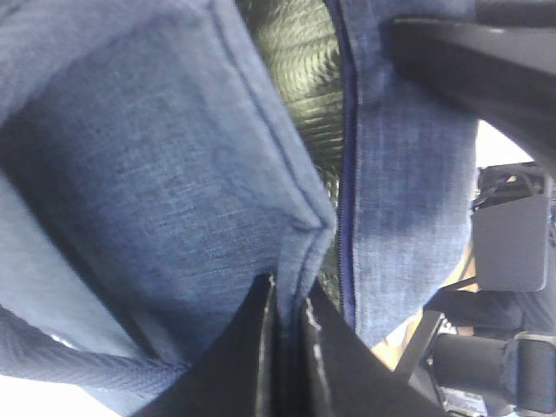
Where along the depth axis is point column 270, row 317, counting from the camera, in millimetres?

approx. 93 millimetres

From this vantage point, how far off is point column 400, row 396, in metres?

approx. 0.065 metres

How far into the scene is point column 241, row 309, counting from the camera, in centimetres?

approx. 9.7 centimetres

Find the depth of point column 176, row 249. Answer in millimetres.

approx. 121 millimetres

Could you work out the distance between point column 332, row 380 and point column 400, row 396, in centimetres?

approx. 1.1 centimetres

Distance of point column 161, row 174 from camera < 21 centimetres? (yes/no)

yes

